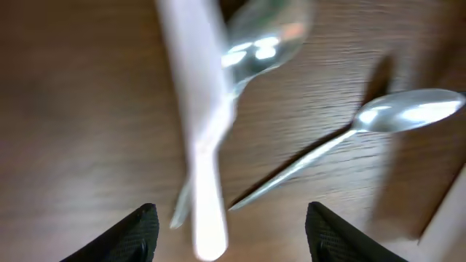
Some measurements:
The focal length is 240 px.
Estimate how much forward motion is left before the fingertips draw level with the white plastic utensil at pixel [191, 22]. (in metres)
Around 0.029 m to go.
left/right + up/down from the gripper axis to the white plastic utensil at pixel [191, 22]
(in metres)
Shift 0.015 m to the left and 0.070 m up.
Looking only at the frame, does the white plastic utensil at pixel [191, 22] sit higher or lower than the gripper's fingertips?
The white plastic utensil at pixel [191, 22] is higher in the frame.
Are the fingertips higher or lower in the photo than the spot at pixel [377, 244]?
The fingertips are higher in the photo.
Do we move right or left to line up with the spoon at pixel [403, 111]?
Right, judging by the image.
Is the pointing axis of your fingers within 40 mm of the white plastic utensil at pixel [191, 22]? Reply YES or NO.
NO.
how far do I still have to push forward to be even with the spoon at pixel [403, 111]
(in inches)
I'd say 1.6 in.
